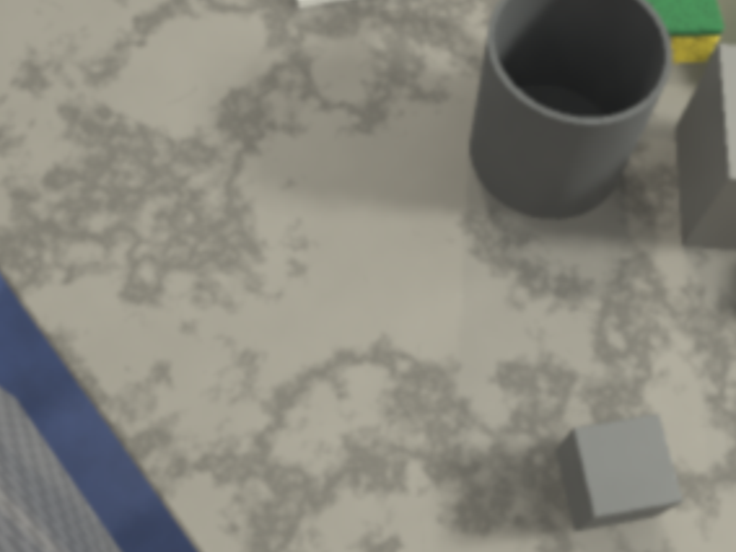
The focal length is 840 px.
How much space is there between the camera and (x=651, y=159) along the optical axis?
0.462 metres

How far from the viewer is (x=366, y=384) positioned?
408mm

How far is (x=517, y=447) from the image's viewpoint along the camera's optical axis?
15.45 inches

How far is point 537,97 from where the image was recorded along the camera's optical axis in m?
0.475

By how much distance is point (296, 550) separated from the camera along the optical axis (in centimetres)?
37.4

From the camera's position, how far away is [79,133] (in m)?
0.471

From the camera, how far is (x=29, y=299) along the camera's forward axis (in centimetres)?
43.0

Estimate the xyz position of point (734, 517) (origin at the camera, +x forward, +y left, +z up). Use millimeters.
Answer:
(375, -176, -115)

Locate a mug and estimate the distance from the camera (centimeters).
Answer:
(568,71), 46.5 centimeters

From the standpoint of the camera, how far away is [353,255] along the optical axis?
0.438 m

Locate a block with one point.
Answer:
[618,472]
